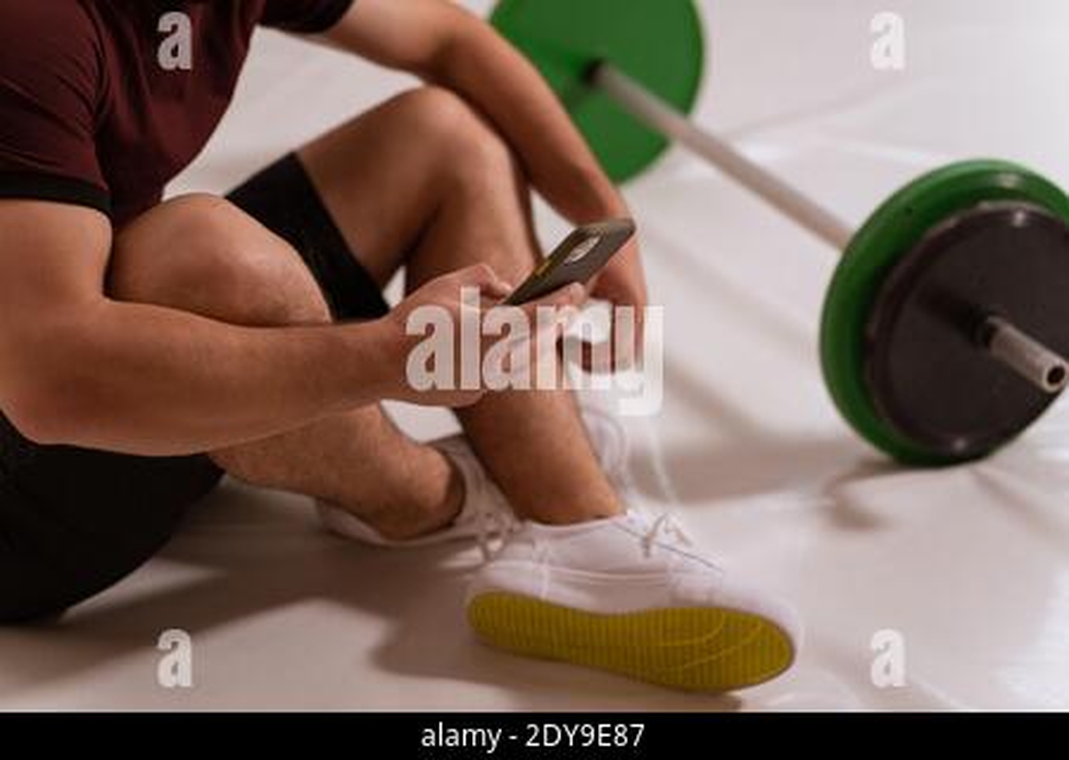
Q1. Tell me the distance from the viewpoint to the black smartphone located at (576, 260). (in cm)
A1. The depth is 188.5cm.

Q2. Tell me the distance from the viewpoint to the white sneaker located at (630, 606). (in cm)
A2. The depth is 204.0cm.

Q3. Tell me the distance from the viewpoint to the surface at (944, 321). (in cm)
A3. The depth is 226.2cm.

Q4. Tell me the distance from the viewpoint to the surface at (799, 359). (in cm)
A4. The depth is 262.1cm.

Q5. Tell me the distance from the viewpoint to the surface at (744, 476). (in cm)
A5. The depth is 238.6cm.

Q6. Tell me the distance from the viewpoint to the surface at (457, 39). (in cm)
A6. The depth is 227.2cm.

